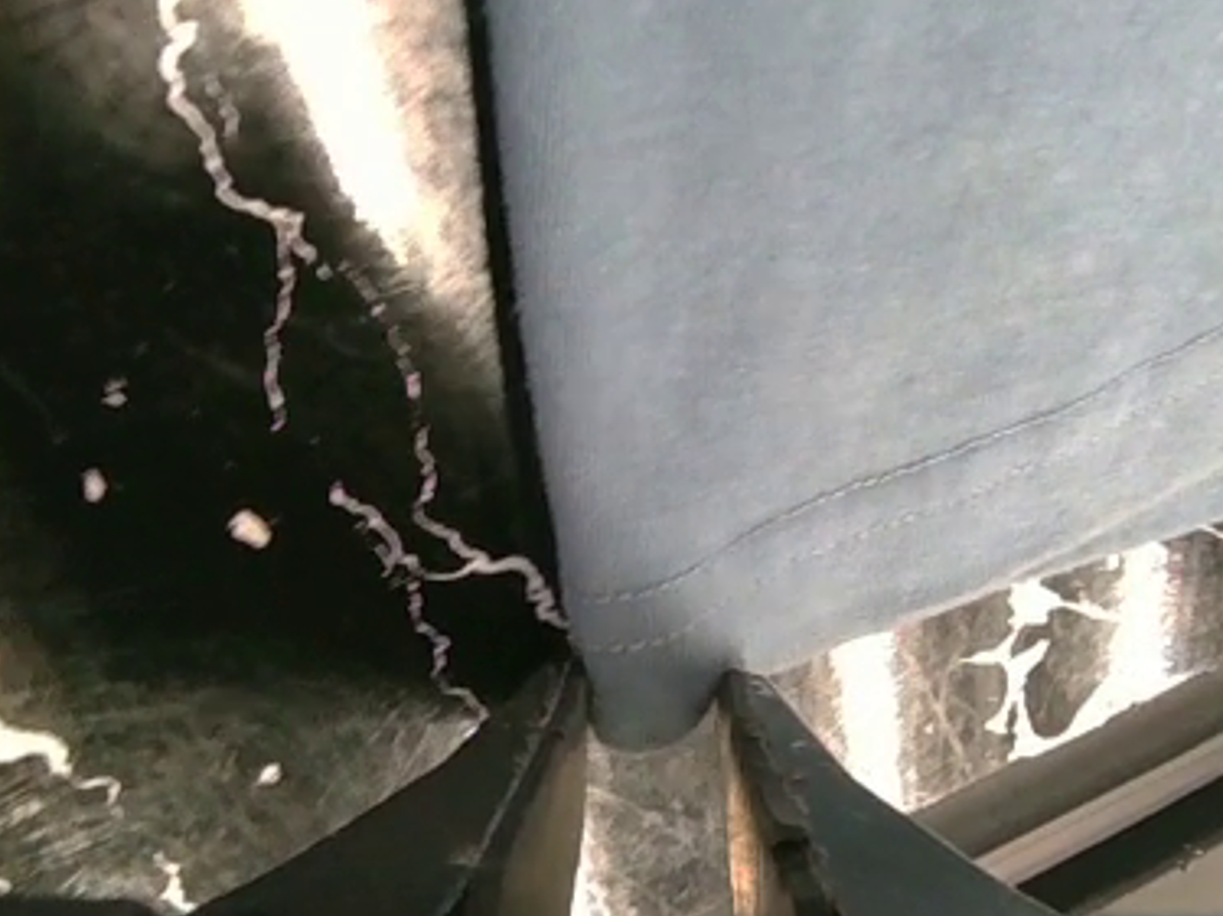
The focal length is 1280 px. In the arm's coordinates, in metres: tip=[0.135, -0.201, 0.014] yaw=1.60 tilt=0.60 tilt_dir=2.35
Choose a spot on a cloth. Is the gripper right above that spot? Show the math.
Cloth: pixel (976, 193)
Going straight down, the gripper lands at: (642, 702)
Offset right in the picture ≈ 0.040 m
Offset up in the picture ≈ 0.056 m
Picture right, in the arm's axes = (cos(yaw), sin(yaw)) = (cos(1.60), sin(1.60)) = (-0.029, 1.000)
Picture up, in the arm's axes = (-sin(yaw), cos(yaw)) = (-1.000, -0.029)
Move = offset right · picture right + offset up · picture up = 0.040 · (-0.029, 1.000) + 0.056 · (-1.000, -0.029) = (-0.057, 0.038) m
New position = tip + move = (0.135, -0.201) + (-0.057, 0.038) = (0.078, -0.163) m
Distance to move = √((-0.057)² + 0.038²) = 0.069 m
Lined up (within 0.02 m)? 0.069 ≥ 0.02, so no
